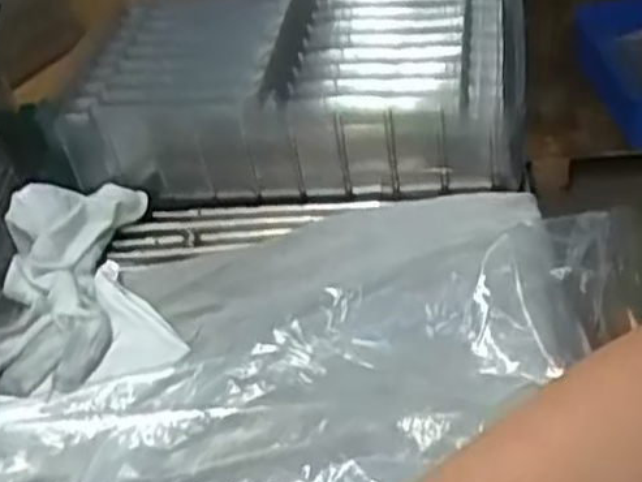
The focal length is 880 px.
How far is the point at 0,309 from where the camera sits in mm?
495

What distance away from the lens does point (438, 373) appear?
16.15 inches

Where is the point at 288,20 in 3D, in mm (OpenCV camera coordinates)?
(-22, -147, 581)

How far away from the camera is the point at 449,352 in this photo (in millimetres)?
421

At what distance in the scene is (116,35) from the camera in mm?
600

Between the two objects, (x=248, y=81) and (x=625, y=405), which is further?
(x=248, y=81)

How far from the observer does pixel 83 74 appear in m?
0.572

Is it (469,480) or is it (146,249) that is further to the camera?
(146,249)

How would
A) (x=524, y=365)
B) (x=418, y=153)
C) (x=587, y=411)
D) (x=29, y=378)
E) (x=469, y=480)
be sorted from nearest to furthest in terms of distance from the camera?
(x=469, y=480) < (x=587, y=411) < (x=524, y=365) < (x=29, y=378) < (x=418, y=153)

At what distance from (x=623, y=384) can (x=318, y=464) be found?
0.136 metres

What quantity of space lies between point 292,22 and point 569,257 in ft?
0.806

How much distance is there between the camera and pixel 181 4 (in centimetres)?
63.2

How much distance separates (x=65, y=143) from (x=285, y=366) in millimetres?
218

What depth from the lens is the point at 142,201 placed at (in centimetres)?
53.3

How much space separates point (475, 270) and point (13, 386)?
0.804ft

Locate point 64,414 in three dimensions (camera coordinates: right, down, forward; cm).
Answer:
(-11.9, 8.1, 40.9)

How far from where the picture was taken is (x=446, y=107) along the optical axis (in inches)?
19.40

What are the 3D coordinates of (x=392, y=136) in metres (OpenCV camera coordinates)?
(0.040, -0.059, 0.494)

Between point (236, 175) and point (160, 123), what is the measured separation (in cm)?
5.5

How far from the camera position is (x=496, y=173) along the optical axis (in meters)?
0.509

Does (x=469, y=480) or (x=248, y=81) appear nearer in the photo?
(x=469, y=480)

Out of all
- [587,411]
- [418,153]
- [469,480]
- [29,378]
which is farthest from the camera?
[418,153]

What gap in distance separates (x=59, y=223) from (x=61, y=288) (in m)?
0.043
